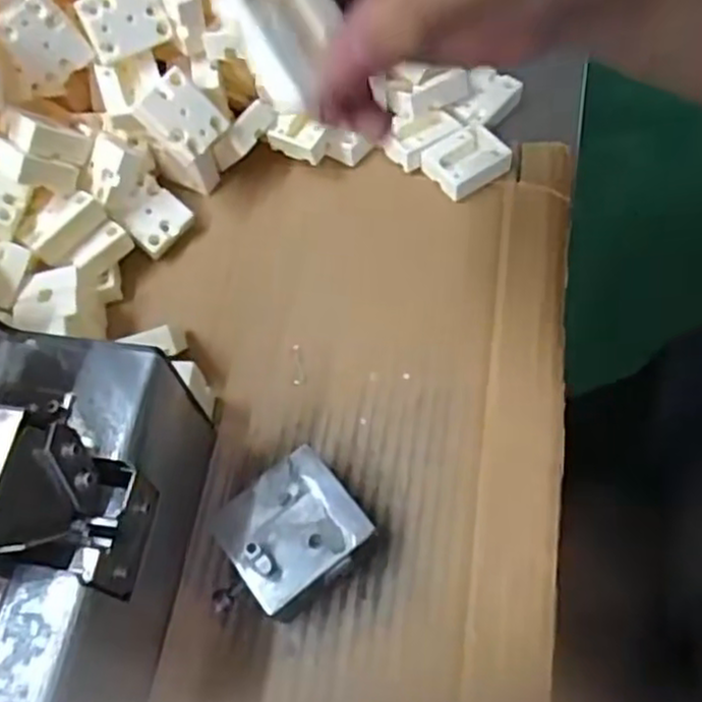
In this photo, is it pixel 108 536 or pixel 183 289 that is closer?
pixel 108 536

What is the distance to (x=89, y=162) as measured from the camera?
341 mm

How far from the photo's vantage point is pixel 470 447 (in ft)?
1.015

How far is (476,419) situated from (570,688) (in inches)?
5.91

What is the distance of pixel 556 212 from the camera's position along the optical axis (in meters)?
0.357

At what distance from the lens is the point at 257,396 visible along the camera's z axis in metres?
0.328

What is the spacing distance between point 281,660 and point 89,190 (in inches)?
8.78

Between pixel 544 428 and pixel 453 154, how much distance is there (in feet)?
0.469

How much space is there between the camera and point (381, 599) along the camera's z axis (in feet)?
0.937

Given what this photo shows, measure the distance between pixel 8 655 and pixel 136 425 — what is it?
0.074m

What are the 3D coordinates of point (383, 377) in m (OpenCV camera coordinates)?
(0.014, 0.012, 0.325)

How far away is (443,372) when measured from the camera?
12.79 inches

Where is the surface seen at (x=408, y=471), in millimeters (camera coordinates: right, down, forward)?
(24, 50, 305)

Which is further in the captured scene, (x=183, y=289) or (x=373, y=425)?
(x=183, y=289)

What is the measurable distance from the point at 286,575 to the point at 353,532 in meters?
0.029

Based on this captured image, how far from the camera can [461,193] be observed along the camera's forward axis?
358 millimetres

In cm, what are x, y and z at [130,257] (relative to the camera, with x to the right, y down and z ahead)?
(-10.7, -4.5, 36.0)

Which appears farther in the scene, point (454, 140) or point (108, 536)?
point (454, 140)

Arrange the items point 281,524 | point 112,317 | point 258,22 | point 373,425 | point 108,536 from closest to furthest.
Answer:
point 258,22 < point 108,536 < point 281,524 < point 373,425 < point 112,317

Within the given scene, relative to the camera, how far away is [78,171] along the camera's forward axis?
0.339 metres

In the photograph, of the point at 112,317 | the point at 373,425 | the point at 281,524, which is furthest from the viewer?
the point at 112,317

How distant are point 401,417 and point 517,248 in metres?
0.102

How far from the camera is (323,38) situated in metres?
0.206
